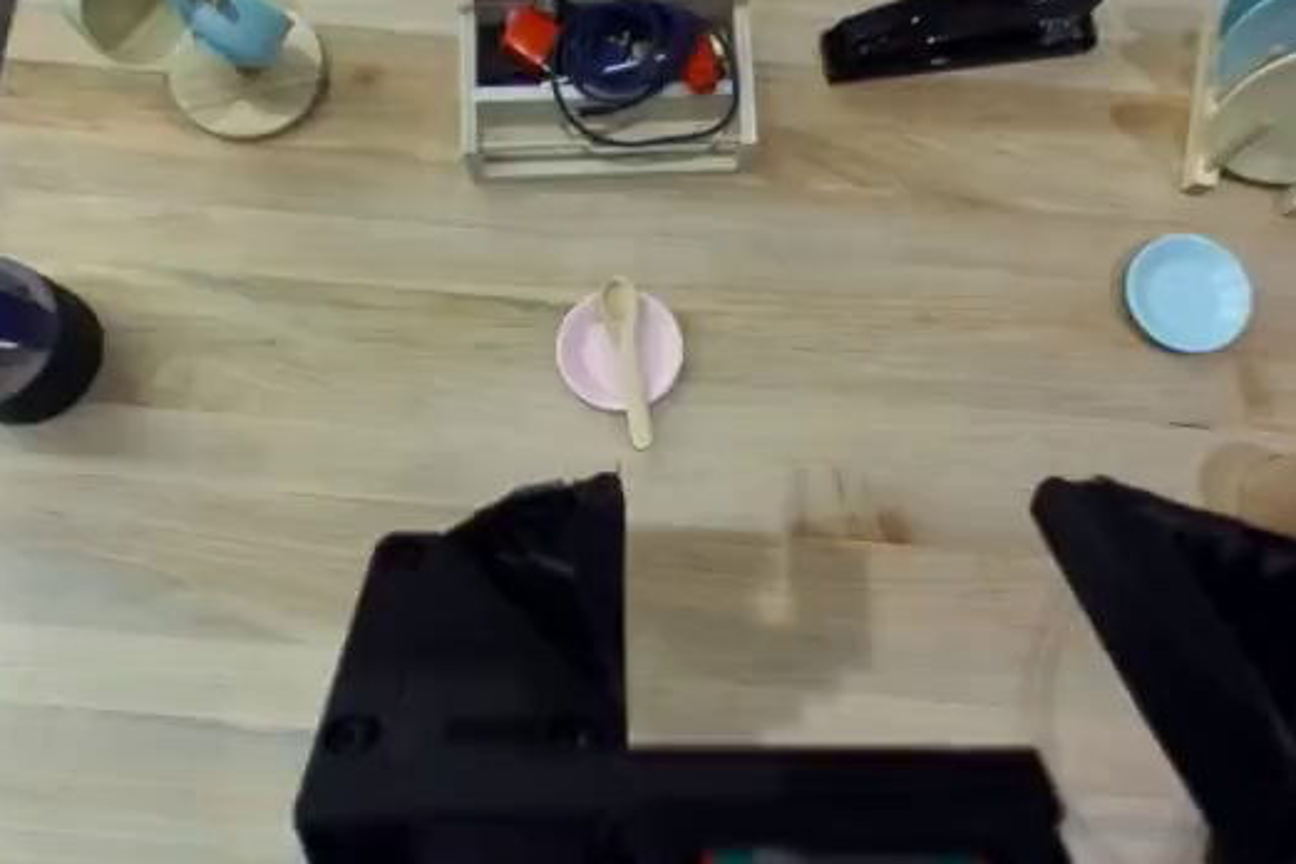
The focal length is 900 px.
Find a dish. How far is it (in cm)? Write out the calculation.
Pixel: (1188, 284)
Edge pixels: (1125, 292), (1250, 292)
Span in pixels = 1250 − 1125 = 125 px
Physical span ≈ 7.9 cm
Distance = focal length × physical span ÷ span in pixels = 900 × 7.9 ÷ 125 = 56.9 cm
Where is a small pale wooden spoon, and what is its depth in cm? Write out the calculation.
Pixel: (619, 296)
Edge pixels: (616, 279), (633, 444)
Span in pixels = √((633 − 616)² + (444 − 279)²) = 166 px
Physical span ≈ 10.6 cm
Distance = focal length × physical span ÷ span in pixels = 900 × 10.6 ÷ 166 = 57.5 cm
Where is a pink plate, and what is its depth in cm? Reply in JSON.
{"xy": [587, 356], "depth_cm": 57.1}
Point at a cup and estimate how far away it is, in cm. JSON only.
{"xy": [239, 23], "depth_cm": 49.7}
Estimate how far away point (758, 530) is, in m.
0.556
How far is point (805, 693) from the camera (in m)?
0.538
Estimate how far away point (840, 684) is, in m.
0.539
